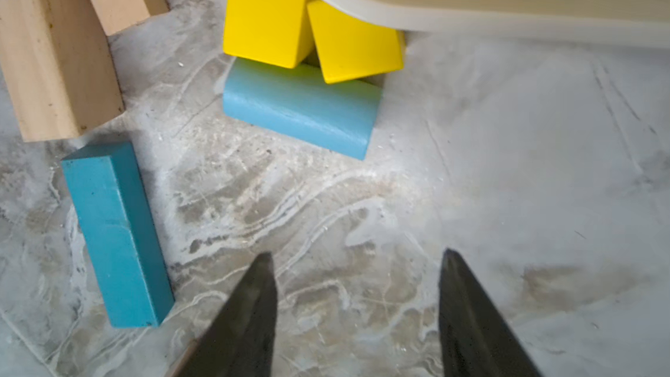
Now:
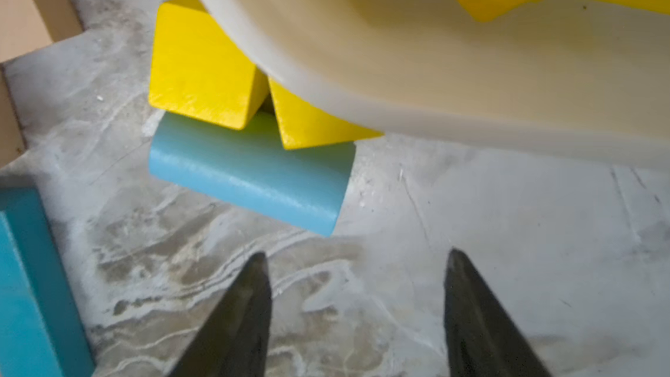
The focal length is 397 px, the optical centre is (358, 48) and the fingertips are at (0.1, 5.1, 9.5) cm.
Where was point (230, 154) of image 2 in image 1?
[284, 92]
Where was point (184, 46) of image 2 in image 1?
[248, 3]
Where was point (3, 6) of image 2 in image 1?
out of view
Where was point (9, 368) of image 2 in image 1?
[110, 297]
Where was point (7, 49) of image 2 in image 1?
[117, 23]
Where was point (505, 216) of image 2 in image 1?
[516, 152]
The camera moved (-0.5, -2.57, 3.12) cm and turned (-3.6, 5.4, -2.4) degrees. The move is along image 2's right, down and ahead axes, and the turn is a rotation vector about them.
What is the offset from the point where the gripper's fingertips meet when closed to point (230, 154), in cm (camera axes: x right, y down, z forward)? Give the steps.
Match in image 1: (284, 92)
Lens distortion: small
Without the rotation = (284, 92) rotated by (3.6, -5.4, 2.4) degrees = (244, 64)
Shift in y = 64 - 154 = -90 px
Pixels from centre = 64 - 48 = 16 px
Depth = (focal length * move down - pixels from centre * move ahead) / shift = (397 * (-2.57) - 16 * 3.12) / (-90) = (-1020.29 - 49.92) / (-90) = -1070.21 / (-90) = 11.9 cm
Right of the camera ~ -3.8 cm
Down from the camera ~ 3.0 cm
Offset = (right, down, depth) - fingertips = (-3.8, 3.0, 11.9) - (0.1, 5.1, 9.5) = (-3.9, -2.1, 2.4) cm
Would closing now pinch that exact spot? no
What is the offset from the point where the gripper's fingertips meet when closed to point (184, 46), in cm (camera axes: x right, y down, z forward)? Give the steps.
Match in image 1: (248, 3)
Lens distortion: small
Without the rotation = (248, 3) rotated by (3.6, -5.4, 2.4) degrees = (208, -30)
Shift in y = -30 - 46 = -76 px
Pixels from centre = -30 - 48 = -78 px
Depth = (focal length * move down - pixels from centre * move ahead) / shift = (397 * (-2.57) - (-78) * 3.12) / (-76) = (-1020.29 - (-243.36)) / (-76) = -776.93 / (-76) = 10.2 cm
Right of the camera = (x - centre x) * depth / focal length = (184 - 358) * 10.2 / 397 = -4.5 cm
Down from the camera = (y - centre y) * depth / focal length = (46 - 48) * 10.2 / 397 = -0.1 cm
Offset = (right, down, depth) - fingertips = (-4.5, -0.1, 10.2) - (0.1, 5.1, 9.5) = (-4.6, -5.2, 0.7) cm
Would closing now pinch that exact spot? no
